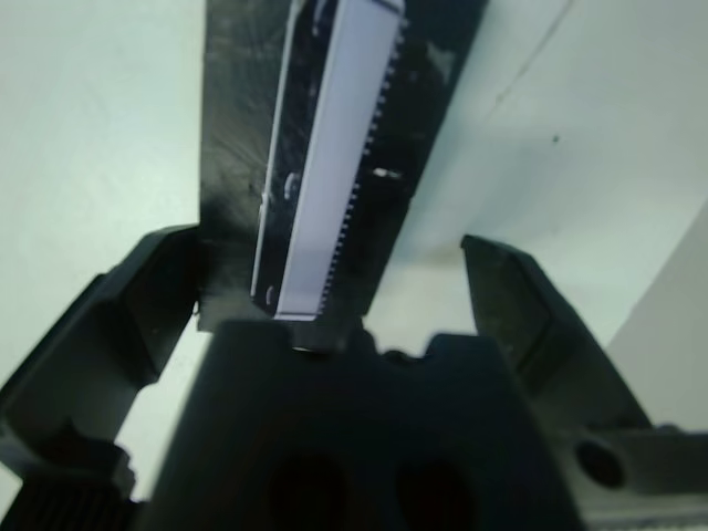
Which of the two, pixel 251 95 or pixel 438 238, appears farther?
pixel 438 238

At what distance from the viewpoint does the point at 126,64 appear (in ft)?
0.281

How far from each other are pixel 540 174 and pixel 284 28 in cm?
8.7

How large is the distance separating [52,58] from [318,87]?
0.247 ft

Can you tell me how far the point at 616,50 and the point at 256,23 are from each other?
95 mm

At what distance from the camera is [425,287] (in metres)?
0.127

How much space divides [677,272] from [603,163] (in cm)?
7.1

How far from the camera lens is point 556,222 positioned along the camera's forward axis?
0.114m

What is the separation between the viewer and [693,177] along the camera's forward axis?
0.352 feet

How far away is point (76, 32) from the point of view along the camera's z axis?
3.18 inches

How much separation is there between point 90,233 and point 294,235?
0.078 m

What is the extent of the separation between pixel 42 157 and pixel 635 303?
0.744 ft

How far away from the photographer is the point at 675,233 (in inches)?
4.70

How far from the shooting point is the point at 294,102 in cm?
7.1

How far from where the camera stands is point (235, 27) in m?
0.066

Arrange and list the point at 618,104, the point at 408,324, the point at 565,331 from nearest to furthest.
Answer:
the point at 565,331 → the point at 618,104 → the point at 408,324

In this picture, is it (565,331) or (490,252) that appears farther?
(490,252)

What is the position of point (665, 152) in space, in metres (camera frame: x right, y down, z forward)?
(0.106, -0.037, 0.102)

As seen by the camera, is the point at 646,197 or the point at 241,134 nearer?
the point at 241,134

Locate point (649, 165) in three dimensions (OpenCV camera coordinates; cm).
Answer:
(10.2, -3.4, 10.4)

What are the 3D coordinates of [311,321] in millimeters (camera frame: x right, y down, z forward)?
(-8, 16, 100)

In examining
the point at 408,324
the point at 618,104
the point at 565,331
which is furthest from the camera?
the point at 408,324

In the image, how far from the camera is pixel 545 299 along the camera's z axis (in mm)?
74
